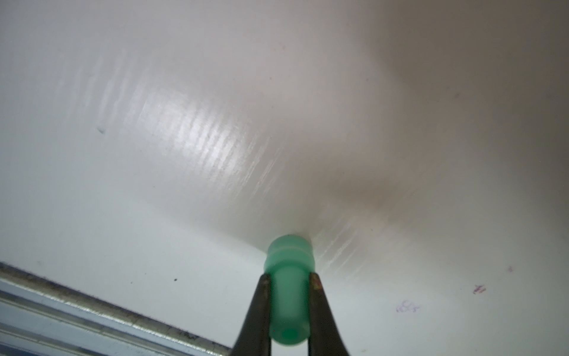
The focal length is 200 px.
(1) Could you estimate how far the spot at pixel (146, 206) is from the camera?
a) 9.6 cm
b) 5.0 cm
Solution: a
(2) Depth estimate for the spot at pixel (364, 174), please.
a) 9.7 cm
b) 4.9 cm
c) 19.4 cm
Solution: a
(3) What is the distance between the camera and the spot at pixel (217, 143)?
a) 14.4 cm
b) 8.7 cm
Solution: b
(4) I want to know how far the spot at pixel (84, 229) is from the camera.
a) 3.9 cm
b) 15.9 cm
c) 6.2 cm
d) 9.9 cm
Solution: d
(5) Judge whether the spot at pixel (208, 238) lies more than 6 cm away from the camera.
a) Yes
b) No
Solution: a
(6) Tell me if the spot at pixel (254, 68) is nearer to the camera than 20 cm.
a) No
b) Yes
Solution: b
